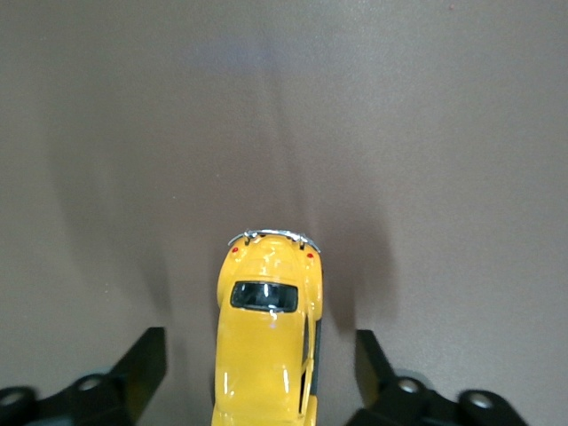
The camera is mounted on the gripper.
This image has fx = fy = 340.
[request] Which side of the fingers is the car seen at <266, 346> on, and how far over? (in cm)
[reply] 0.3 centimeters right
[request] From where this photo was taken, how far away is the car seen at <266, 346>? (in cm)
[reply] 12.3 centimeters
